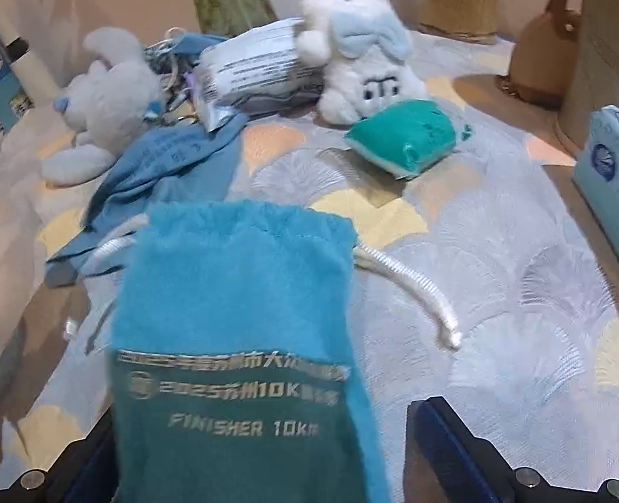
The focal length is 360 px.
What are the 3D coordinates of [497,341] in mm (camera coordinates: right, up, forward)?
(70, -31, 116)

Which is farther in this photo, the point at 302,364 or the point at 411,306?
the point at 411,306

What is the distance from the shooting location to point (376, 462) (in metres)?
0.092

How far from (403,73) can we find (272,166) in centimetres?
10.0

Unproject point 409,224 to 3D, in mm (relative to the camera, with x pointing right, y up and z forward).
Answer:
(45, 13, 156)

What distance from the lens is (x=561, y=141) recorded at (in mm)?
181

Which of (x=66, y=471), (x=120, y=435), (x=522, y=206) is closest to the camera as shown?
(x=66, y=471)

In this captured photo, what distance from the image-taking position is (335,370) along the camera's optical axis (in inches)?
4.19

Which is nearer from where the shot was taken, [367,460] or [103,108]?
[367,460]

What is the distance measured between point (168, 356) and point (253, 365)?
27 mm

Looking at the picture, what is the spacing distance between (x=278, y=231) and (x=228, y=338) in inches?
1.80

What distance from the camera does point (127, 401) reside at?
88 millimetres

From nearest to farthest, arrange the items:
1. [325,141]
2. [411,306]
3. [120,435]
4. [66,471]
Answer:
[66,471] → [120,435] → [411,306] → [325,141]

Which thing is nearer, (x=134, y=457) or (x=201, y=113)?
(x=134, y=457)

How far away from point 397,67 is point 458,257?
0.123m

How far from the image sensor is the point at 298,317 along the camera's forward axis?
0.371 ft

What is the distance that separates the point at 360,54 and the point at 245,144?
8.9cm

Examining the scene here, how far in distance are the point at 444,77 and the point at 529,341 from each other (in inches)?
8.24

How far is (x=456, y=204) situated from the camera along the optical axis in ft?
0.522

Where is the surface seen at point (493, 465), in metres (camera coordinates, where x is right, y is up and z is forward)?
(0.047, -0.049, 0.067)

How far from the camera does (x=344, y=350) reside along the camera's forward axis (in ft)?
0.368

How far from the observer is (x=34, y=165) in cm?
28.6

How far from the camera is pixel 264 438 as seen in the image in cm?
8.8
